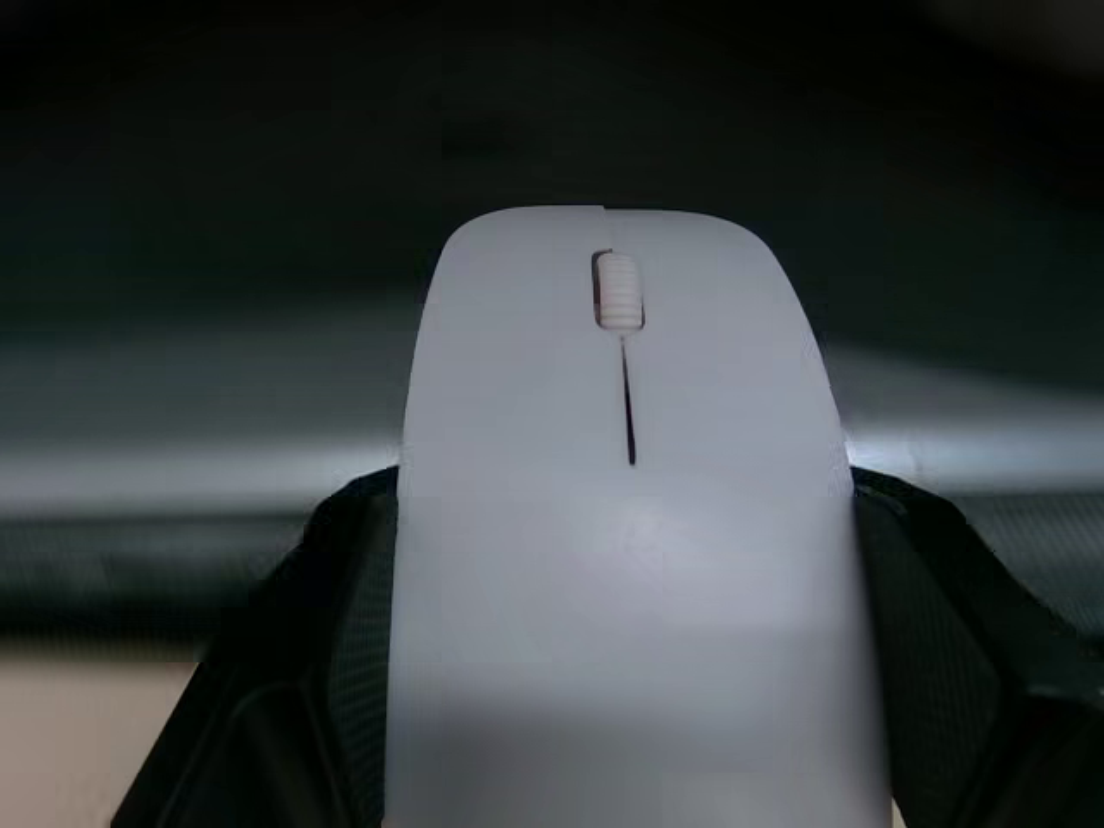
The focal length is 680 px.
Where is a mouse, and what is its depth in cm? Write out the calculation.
Position in the image: (630, 630)
Opposite edges: (399, 516), (853, 516)
Size in the image = 853 - 399 = 454 px
Physical size ≈ 5.5 cm
Distance = focal length * physical size / size in the image = 680 * 5.5 / 454 = 8.2 cm
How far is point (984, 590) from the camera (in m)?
0.07
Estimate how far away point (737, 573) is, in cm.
7.8
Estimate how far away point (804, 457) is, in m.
0.09
